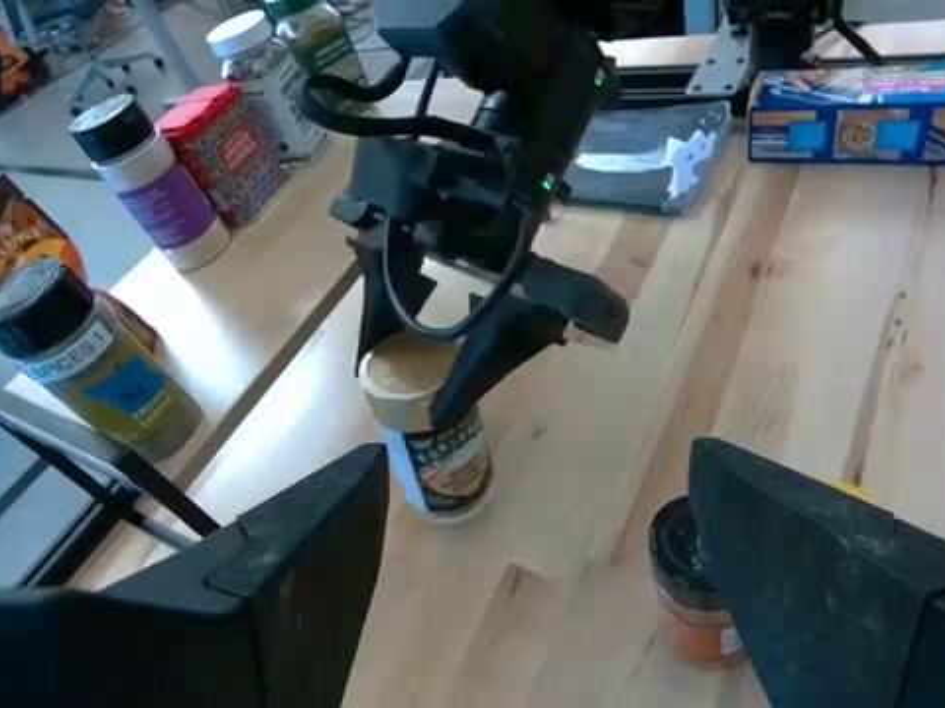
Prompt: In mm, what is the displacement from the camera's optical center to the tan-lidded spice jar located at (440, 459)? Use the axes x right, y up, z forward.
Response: (-18, -55, 354)

